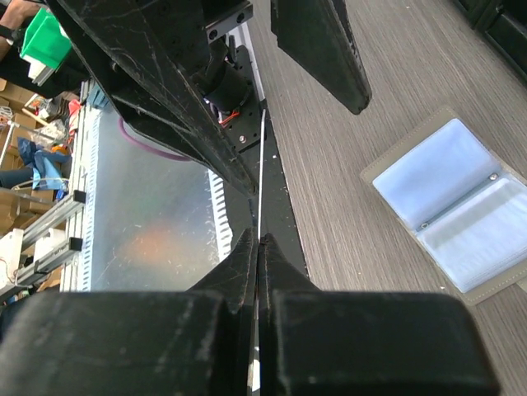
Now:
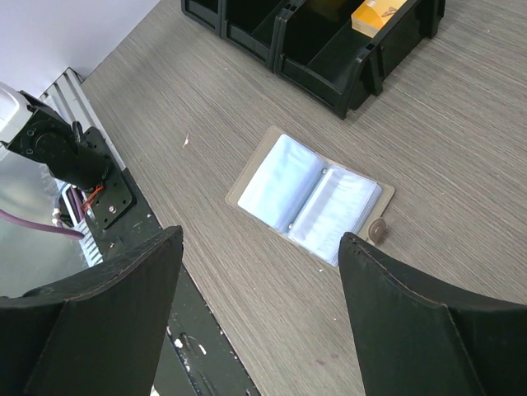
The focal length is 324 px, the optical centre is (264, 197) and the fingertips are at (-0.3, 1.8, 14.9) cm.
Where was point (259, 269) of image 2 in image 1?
[371, 256]
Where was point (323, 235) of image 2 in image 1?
[461, 253]
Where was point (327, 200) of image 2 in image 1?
[483, 216]
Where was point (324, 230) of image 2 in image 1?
[464, 248]
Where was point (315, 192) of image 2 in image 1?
[471, 200]
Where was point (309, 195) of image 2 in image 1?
[460, 199]
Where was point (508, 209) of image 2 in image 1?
out of view
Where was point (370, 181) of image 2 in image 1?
out of view
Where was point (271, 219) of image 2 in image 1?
[403, 211]
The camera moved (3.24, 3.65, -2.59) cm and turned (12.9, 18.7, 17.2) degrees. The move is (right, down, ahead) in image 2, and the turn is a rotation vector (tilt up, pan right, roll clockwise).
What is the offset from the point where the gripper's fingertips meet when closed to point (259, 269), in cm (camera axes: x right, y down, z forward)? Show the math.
In image 1: (371, 256)
Lens distortion: small
Without the rotation = (371, 256) rotated by (-12.9, -18.7, -17.2) degrees = (289, 310)
Shift in y = 310 - 269 = 41 px
Pixels from centre = 310 - 197 = 113 px
Depth = (focal length * move down - pixels from centre * move ahead) / shift = (324 * 3.65 - 113 * (-2.59)) / 41 = (1182.6 - (-292.67)) / 41 = 1475.27 / 41 = 36.0 cm
Right of the camera = (x - centre x) * depth / focal length = (259 - 264) * 36.0 / 324 = -0.6 cm
Down from the camera = (y - centre y) * depth / focal length = (269 - 197) * 36.0 / 324 = 8.0 cm
Offset = (right, down, depth) - fingertips = (-0.6, 8.0, 36.0) - (-0.3, 1.8, 14.9) = (-0.3, 6.2, 21.1) cm
Would the fingertips close on that exact spot? no
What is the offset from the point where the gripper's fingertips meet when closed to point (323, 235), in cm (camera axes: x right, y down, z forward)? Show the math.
In image 1: (461, 253)
Lens distortion: small
Without the rotation = (461, 253) rotated by (-12.9, -18.7, -17.2) degrees = (359, 277)
Shift in y = 277 - 235 = 42 px
Pixels from centre = 277 - 197 = 80 px
Depth = (focal length * move down - pixels from centre * move ahead) / shift = (324 * 3.65 - 80 * (-2.59)) / 42 = (1182.6 - (-207.2)) / 42 = 1389.8 / 42 = 33.1 cm
Right of the camera = (x - centre x) * depth / focal length = (323 - 264) * 33.1 / 324 = 6.0 cm
Down from the camera = (y - centre y) * depth / focal length = (235 - 197) * 33.1 / 324 = 3.9 cm
Offset = (right, down, depth) - fingertips = (6.0, 3.9, 33.1) - (-0.3, 1.8, 14.9) = (6.3, 2.1, 18.2) cm
Would the fingertips close on that exact spot? no
